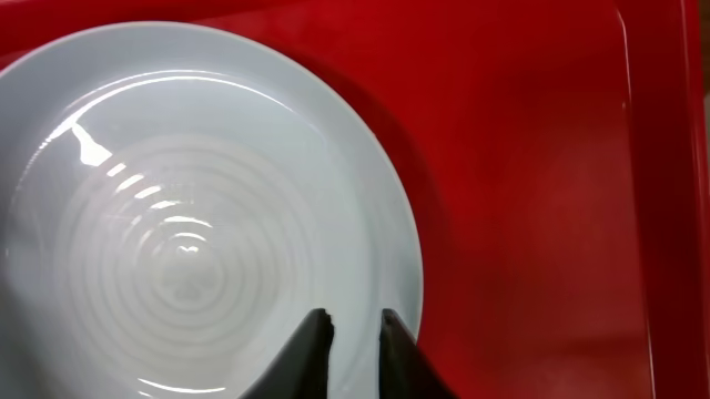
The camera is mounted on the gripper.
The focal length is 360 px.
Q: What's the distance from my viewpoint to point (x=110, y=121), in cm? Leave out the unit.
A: 14.4
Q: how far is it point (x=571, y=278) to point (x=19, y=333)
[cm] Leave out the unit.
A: 23.2
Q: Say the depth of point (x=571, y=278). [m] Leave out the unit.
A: 0.146
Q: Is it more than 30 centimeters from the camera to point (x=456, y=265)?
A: No.
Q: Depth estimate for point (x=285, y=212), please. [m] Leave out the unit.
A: 0.147
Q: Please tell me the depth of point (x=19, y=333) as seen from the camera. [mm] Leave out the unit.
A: 151
